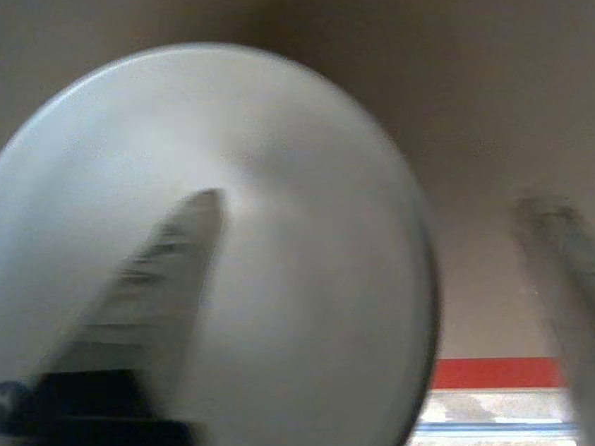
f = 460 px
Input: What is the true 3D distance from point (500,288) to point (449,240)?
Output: Approx. 0.023 m.
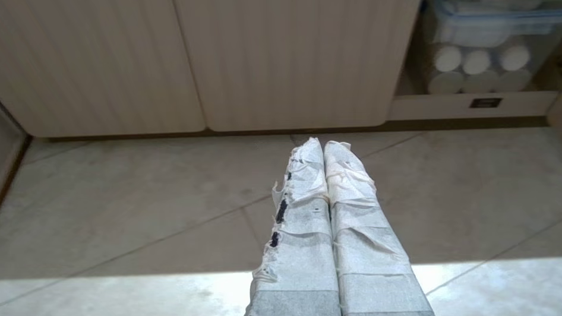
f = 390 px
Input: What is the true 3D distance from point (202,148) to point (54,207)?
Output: Approx. 0.348 m.
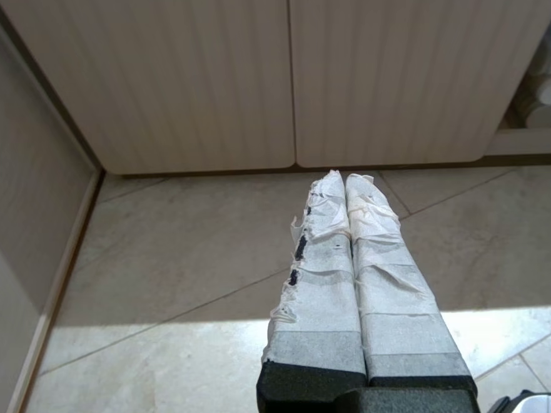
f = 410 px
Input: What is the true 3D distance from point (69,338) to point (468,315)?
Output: Approx. 0.735 m.
